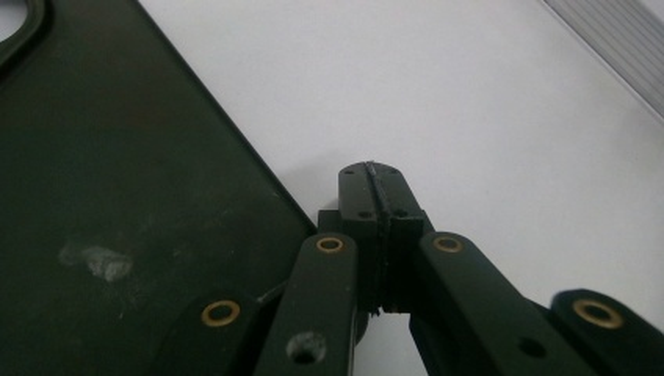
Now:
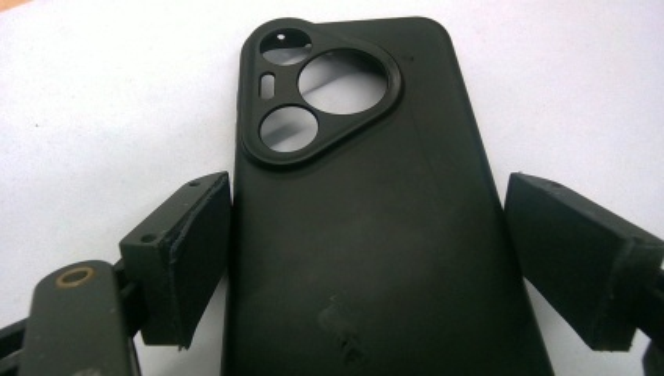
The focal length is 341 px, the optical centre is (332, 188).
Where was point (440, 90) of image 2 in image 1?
[117, 21]
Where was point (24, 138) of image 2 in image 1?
out of view
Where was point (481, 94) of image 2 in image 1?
[191, 38]
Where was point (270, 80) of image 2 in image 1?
out of view
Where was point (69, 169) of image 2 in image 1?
out of view
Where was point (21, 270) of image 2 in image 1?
out of view
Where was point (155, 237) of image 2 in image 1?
on the gripper
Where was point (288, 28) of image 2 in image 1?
out of view
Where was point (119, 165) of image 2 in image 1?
out of view
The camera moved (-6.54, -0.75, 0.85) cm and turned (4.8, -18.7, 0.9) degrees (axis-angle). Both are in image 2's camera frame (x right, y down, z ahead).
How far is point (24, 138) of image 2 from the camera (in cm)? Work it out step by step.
Match in image 1: out of view, so can't triangulate
Depth ≈ 12.1 cm
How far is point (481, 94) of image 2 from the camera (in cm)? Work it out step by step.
Match in image 1: (191, 38)
Lens distortion: small
Corrected for the turn = (191, 38) rotated by (-4.8, 18.7, -0.9) degrees = (310, 82)
Shift in x = 310 − 481 = -171 px
Pixels from centre = 310 − 332 = -22 px
Depth = (focal length × move right − pixels from centre × move ahead) / shift = (341 × (-6.54) − (-22) × 0.85) / (-171) = (-2230.14 − (-18.7)) / (-171) = -2211.44 / (-171) = 12.9 cm
